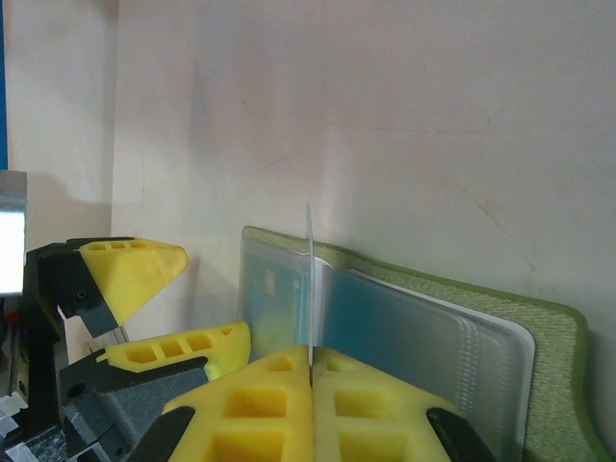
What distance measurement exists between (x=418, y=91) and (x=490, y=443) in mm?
94

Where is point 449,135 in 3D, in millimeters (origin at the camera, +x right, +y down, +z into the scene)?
(39, -26, 102)

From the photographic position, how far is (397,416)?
0.210 feet

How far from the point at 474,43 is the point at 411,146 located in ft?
0.10

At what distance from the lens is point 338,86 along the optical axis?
0.14 metres

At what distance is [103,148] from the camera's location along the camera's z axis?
592mm

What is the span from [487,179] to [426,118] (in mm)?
26

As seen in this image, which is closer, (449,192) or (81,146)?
(449,192)

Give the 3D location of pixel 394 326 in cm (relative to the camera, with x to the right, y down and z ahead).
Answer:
(2.6, 2.8, 11.1)

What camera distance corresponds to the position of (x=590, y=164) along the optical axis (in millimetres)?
76

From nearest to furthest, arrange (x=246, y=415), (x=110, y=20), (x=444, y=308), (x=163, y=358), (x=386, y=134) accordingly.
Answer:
(x=246, y=415) < (x=444, y=308) < (x=386, y=134) < (x=163, y=358) < (x=110, y=20)

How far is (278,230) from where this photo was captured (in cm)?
17.4

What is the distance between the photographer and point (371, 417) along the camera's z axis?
73 mm

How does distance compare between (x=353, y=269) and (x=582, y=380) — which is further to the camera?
(x=353, y=269)

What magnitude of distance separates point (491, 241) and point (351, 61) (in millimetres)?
80

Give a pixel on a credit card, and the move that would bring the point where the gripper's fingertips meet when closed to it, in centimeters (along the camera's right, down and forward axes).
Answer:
[305, 279], offset (-0.2, -1.5, 5.3)

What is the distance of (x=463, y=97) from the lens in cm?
9.8

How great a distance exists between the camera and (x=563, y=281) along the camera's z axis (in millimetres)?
80
